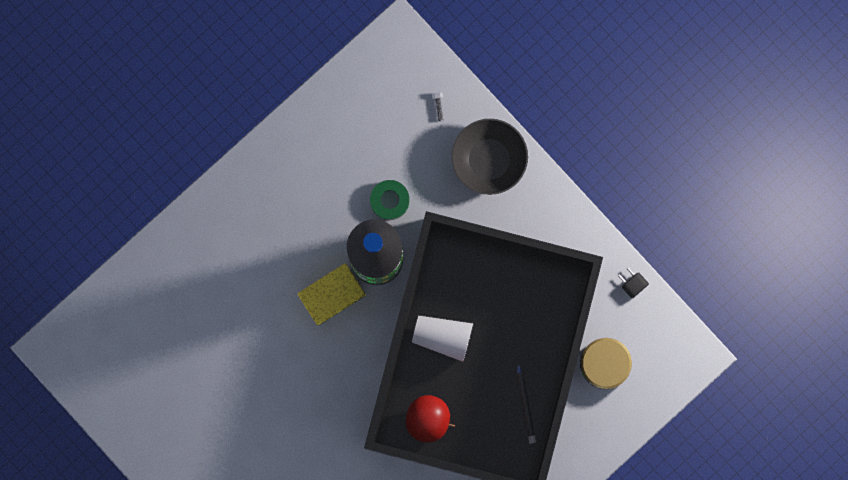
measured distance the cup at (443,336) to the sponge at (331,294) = 0.20 m
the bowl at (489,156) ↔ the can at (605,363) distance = 0.40 m
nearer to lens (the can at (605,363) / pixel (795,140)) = the can at (605,363)
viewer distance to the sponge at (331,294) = 4.87 m
